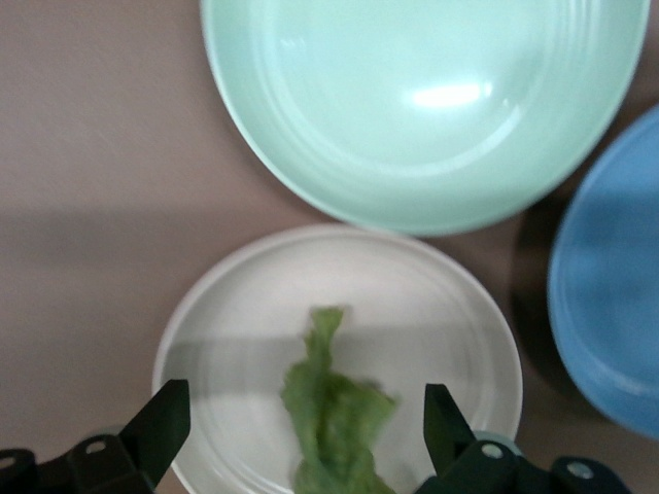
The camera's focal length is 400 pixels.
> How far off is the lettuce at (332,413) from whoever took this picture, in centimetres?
That's 20.5 centimetres.
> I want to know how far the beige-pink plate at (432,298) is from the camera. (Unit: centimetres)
21.5 centimetres or so.
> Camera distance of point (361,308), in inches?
8.7 inches, roughly.
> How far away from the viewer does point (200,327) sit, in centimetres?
About 21.3 centimetres from the camera.
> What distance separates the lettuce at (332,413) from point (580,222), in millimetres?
Around 160 millimetres.
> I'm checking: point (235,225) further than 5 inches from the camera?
yes
